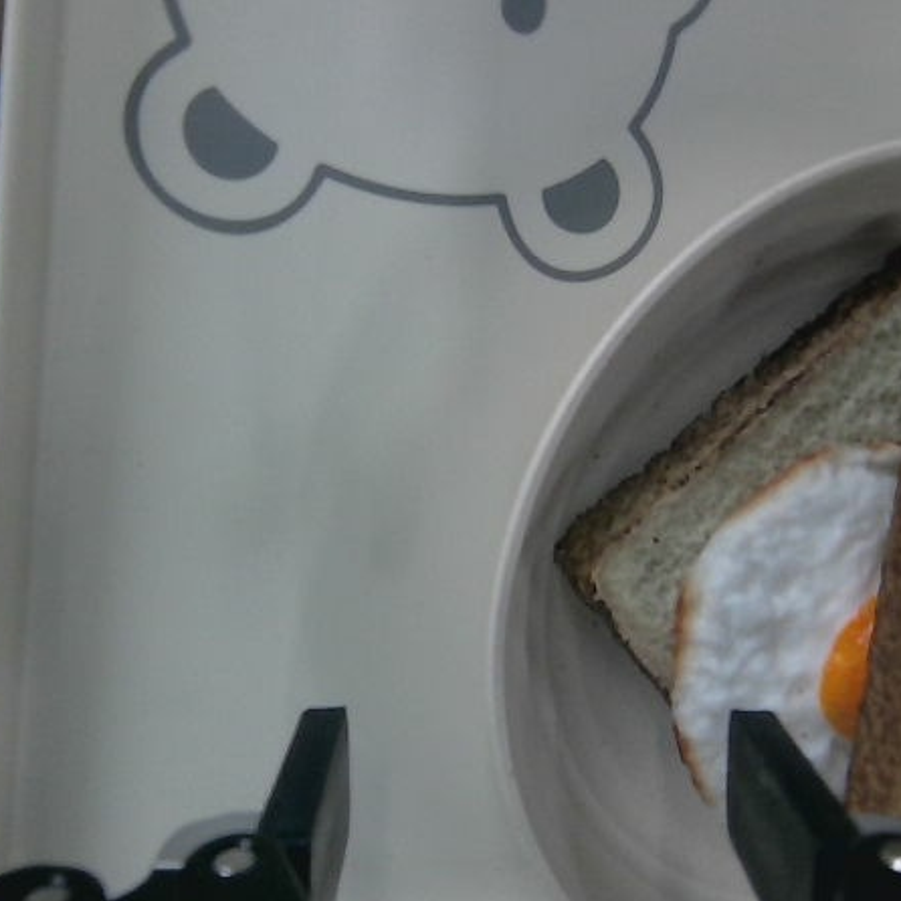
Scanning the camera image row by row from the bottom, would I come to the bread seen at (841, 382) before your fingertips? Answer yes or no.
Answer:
No.
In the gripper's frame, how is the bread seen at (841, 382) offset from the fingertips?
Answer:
Right: 2.7 inches, up: 2.4 inches and forward: 1.9 inches.
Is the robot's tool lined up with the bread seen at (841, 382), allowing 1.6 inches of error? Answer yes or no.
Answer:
No.
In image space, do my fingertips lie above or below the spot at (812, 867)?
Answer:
Above.
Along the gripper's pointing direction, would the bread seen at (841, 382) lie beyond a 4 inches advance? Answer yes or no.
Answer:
No.
